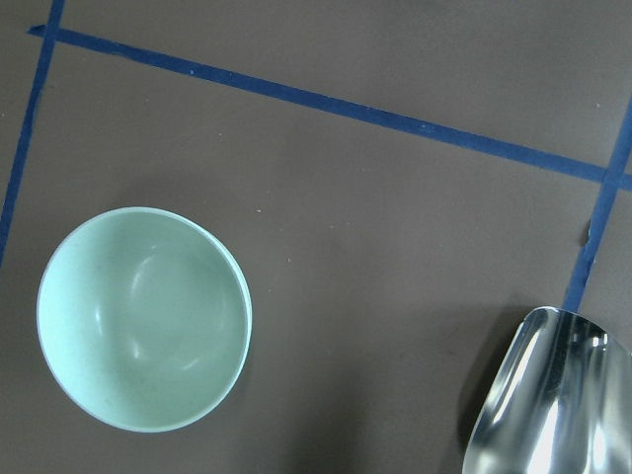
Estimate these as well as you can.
**Work out how far the surface at (324, 453) is from the camera's viewpoint. Answer in cm. Roughly is fine. Number only.**
32

**Looking at this photo, what's the depth of the surface at (442, 56)? Answer in cm. Roughly is fine. Number only.**
30

**Relative to the camera, is the surface at (547, 458) nearer than the surface at (58, 67)?**
yep

